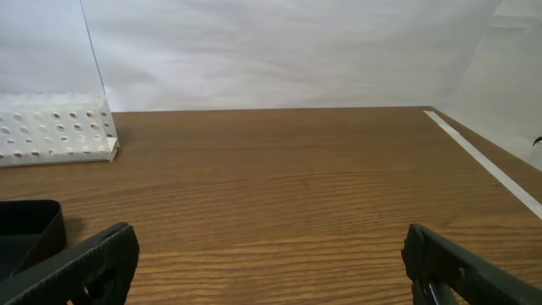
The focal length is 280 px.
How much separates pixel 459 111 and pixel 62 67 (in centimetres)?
90.0

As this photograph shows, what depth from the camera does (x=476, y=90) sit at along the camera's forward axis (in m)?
0.66

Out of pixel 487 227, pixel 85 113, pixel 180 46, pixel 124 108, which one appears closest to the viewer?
pixel 487 227

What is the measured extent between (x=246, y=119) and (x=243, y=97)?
59 millimetres

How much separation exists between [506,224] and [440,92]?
0.44 m

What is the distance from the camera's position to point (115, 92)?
1.848 feet

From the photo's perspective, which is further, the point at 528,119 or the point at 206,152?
the point at 528,119

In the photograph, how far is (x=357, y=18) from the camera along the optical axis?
563 millimetres

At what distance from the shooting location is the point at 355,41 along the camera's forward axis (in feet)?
1.93

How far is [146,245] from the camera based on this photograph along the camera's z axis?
0.30 m

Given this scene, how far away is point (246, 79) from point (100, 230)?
402 mm

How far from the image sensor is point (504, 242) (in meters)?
0.33

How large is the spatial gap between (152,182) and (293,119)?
324 millimetres

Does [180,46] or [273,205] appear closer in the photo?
[273,205]

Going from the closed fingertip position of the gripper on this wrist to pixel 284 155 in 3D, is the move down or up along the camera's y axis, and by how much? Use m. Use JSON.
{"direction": "up", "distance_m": 0.030}

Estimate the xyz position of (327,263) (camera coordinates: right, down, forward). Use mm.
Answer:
(61, 115, 294)

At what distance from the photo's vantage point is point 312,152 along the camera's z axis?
489 mm

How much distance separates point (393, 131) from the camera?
57.4cm

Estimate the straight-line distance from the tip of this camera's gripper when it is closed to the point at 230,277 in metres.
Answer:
0.20

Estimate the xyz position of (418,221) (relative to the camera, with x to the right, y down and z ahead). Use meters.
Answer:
(0.191, 0.085, 0.354)

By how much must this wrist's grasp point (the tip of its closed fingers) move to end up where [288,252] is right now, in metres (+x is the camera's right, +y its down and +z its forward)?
(0.020, 0.076, 0.205)

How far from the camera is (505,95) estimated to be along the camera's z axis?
60.6 centimetres

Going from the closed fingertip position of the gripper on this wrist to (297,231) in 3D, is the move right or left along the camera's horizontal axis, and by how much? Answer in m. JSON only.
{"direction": "right", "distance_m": 0.033}

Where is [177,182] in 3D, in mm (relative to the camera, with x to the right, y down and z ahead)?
(-133, 39, 399)

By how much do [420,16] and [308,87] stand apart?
274 millimetres

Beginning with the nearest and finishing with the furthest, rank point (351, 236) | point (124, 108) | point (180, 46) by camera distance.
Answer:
point (351, 236) → point (180, 46) → point (124, 108)

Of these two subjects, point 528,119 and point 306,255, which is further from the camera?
point 528,119
